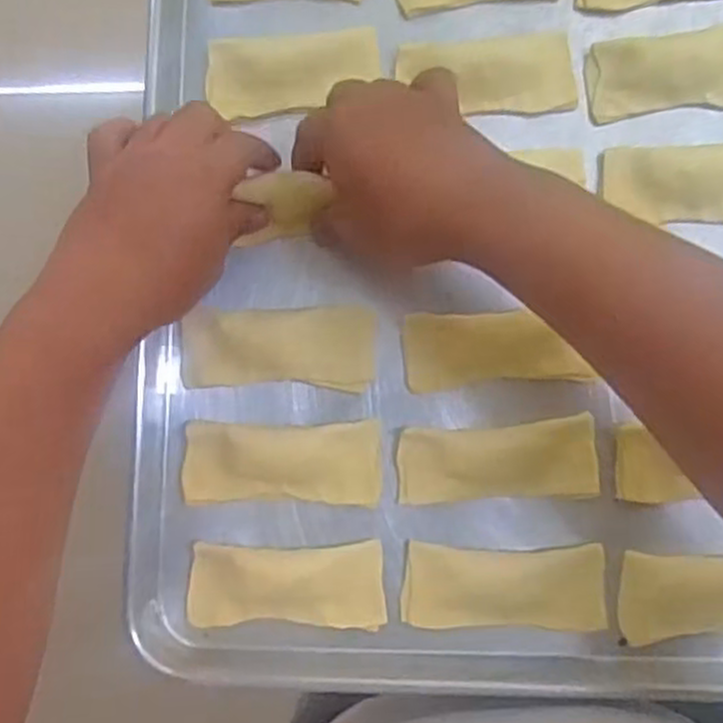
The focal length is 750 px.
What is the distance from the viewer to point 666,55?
0.444 m

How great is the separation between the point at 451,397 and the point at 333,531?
0.104 metres

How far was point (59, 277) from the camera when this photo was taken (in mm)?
340

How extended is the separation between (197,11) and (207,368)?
0.225 metres

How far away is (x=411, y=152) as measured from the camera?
343 mm

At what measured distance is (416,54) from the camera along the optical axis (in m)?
0.452

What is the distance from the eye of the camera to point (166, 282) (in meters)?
0.356

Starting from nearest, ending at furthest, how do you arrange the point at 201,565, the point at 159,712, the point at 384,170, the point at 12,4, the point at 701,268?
the point at 701,268
the point at 384,170
the point at 201,565
the point at 159,712
the point at 12,4

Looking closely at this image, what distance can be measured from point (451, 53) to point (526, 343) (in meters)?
0.187

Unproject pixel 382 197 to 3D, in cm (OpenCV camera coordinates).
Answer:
(1.0, -7.7, 34.6)

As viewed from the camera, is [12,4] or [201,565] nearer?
[201,565]

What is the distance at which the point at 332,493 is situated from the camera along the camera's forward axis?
437mm

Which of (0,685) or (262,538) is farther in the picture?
(262,538)

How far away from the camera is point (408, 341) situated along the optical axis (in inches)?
17.17

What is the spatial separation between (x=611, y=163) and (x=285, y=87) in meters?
0.201

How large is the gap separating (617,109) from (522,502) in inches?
9.50

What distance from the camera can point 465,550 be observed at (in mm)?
433

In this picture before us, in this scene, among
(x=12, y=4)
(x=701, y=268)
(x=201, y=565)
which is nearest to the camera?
(x=701, y=268)

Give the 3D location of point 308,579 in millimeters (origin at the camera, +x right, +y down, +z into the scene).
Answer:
(-30, 120, 423)

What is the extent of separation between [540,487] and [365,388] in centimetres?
11.4

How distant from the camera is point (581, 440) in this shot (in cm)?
43.6

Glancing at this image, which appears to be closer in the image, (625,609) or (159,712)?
(625,609)

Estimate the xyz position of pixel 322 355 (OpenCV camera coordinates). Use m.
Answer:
(-0.023, -0.004, 0.434)
